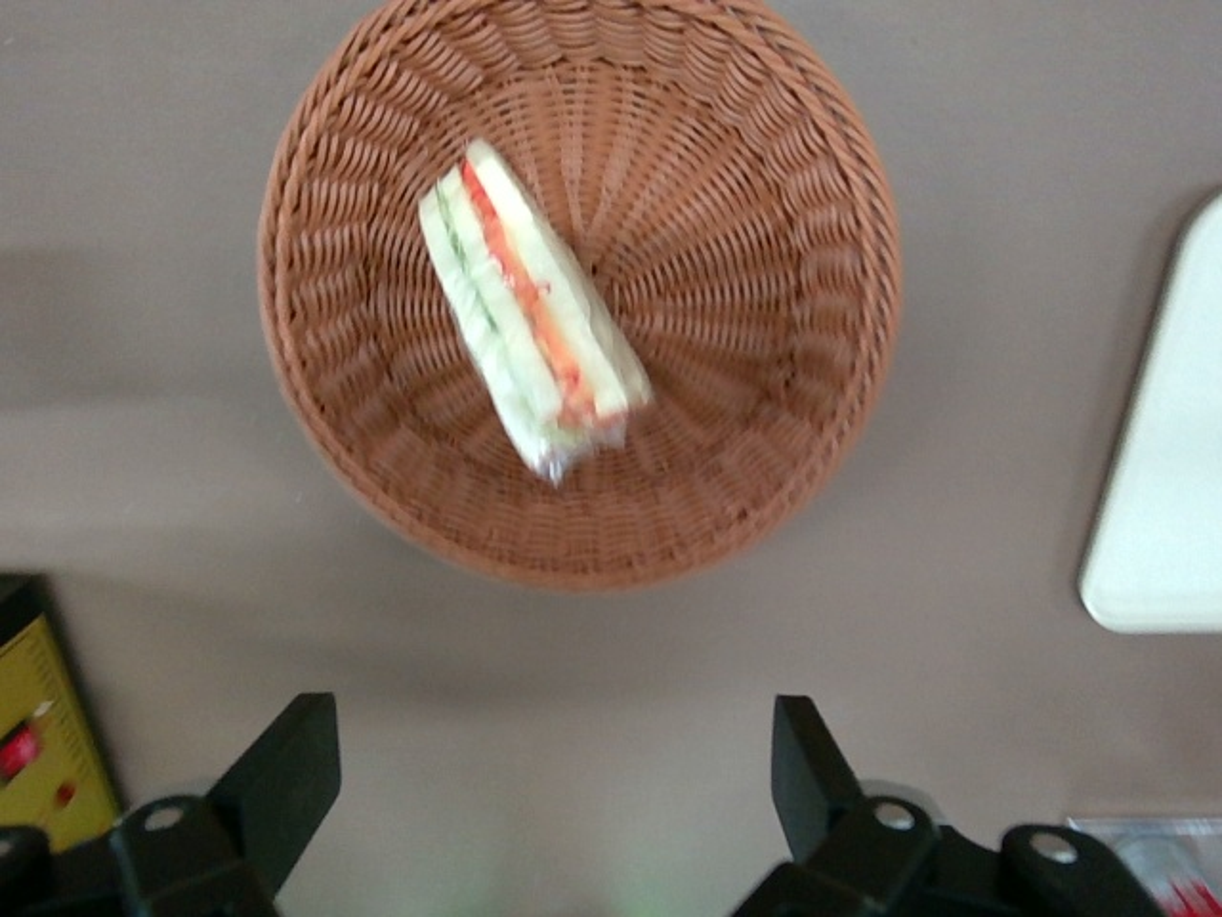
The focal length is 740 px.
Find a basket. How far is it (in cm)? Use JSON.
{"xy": [764, 342], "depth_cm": 38.6}
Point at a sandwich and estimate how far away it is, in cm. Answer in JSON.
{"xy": [526, 310], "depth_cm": 30.1}
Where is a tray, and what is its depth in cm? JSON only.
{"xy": [1165, 478], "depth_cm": 43.0}
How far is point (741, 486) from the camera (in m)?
0.39
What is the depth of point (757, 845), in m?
0.56
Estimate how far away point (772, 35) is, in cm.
29.2
